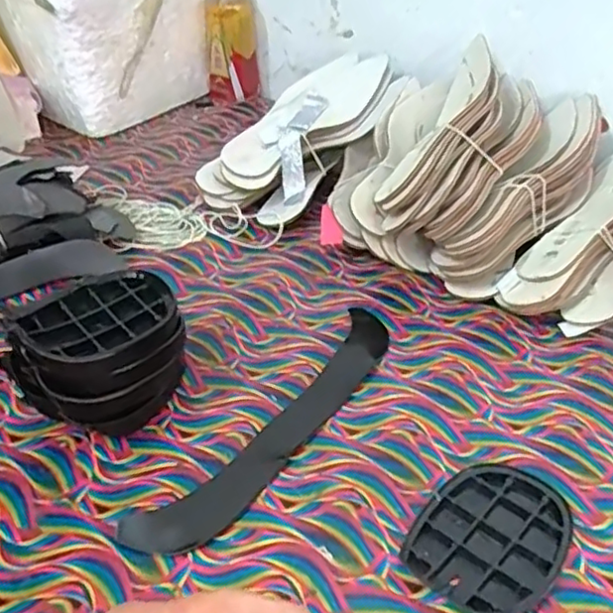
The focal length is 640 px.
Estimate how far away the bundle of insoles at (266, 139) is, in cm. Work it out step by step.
Endpoints: (223, 211), (387, 55)
Actual span ~ 27.1 cm
Apparent span = sqrt((387 - 223)**2 + (211 - 55)**2) = 226 px
Depth = focal length * actual span / apparent span = 640 * 27.1 / 226 = 76.7 cm
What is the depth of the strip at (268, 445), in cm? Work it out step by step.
Endpoints: (138, 552), (385, 326)
Actual span ~ 26.2 cm
Apparent span = sqrt((385 - 138)**2 + (552 - 326)**2) = 335 px
Depth = focal length * actual span / apparent span = 640 * 26.2 / 335 = 50.1 cm
